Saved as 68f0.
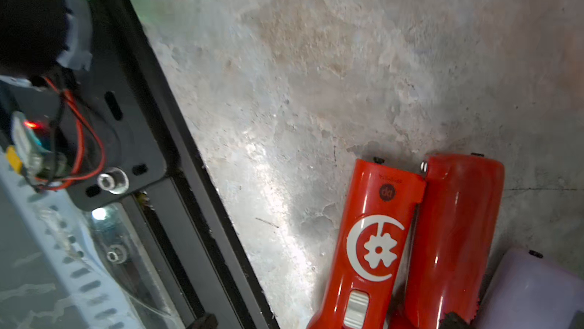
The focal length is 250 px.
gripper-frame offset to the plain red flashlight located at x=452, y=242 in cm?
6.3 centimeters to the right; 1.0 centimeters up; 3.6 centimeters forward
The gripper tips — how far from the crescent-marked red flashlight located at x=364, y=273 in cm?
4.0 centimeters
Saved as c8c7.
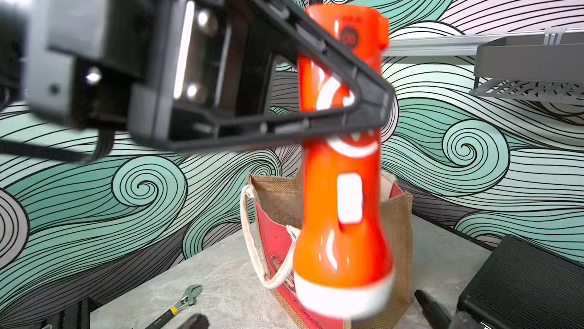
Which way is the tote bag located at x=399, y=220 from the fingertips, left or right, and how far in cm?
11.0 centimeters to the right
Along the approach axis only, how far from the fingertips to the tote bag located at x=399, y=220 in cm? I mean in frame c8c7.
24.7 centimeters
